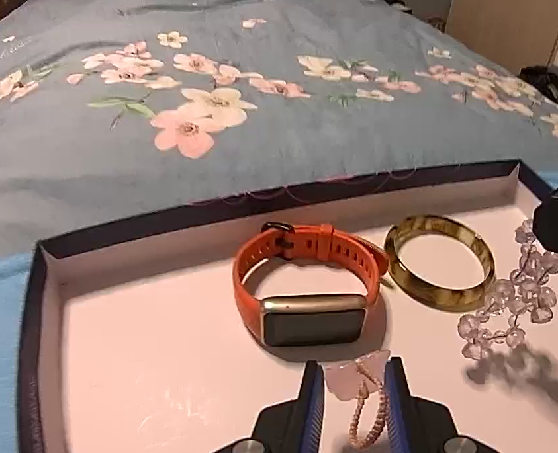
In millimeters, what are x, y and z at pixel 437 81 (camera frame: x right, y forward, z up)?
(289, 701, 285)

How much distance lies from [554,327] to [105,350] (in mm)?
224

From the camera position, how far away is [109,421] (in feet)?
0.46

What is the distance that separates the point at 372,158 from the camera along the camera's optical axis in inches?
16.62

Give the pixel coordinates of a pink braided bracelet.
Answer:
(361,400)

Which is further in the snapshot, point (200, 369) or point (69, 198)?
point (69, 198)

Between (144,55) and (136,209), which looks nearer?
(136,209)

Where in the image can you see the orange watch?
(308, 285)

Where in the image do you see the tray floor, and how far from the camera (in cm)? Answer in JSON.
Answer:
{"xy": [135, 371], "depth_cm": 15.9}

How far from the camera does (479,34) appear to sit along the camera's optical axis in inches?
77.93

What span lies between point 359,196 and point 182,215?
9.4 cm

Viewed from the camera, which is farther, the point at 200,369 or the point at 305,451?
the point at 200,369

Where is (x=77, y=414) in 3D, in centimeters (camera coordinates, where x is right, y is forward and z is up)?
(-8.7, 14.2, -7.4)

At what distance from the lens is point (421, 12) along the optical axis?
2204 millimetres

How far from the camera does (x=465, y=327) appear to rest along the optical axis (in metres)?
0.16

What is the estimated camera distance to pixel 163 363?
16.2 cm

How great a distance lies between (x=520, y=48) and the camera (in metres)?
1.70

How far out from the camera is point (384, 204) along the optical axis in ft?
0.74

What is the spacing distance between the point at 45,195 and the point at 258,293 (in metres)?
0.28

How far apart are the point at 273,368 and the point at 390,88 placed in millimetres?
587
